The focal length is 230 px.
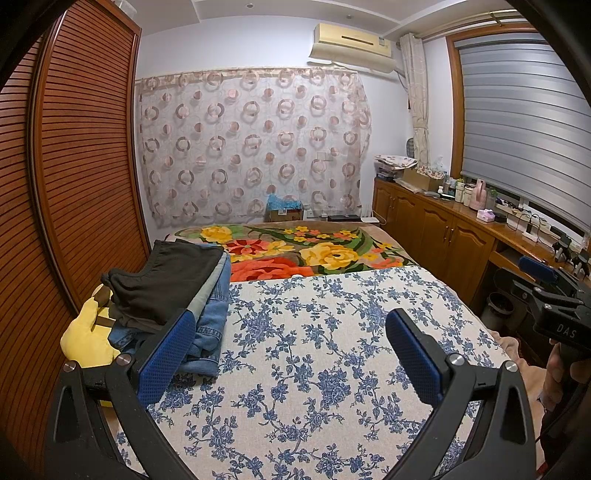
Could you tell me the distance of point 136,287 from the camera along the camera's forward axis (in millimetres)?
263

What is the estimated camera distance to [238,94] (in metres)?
1.704

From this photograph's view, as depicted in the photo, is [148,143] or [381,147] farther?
[381,147]

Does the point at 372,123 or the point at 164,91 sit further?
the point at 372,123

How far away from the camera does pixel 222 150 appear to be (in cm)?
190.1

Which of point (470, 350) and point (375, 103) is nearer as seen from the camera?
point (470, 350)

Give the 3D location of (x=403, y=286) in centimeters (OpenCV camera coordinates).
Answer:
(27.5, 9.3, 49.9)

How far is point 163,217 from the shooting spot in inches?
80.99

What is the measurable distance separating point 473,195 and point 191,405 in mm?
1961

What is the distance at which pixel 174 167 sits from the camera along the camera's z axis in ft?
6.139

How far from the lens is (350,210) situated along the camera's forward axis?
7.518 feet

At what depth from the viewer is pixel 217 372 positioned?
0.946ft

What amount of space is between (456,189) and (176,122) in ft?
8.353

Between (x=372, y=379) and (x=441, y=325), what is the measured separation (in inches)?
7.99

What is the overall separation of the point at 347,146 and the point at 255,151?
0.889 meters

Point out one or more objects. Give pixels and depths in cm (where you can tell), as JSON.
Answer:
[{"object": "yellow plush toy", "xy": [87, 336]}, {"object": "blue-flowered cloth", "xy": [332, 351], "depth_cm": 34.2}]

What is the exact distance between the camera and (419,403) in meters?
0.234

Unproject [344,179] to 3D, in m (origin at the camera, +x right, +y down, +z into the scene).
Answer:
(0.547, -0.683, 2.164)
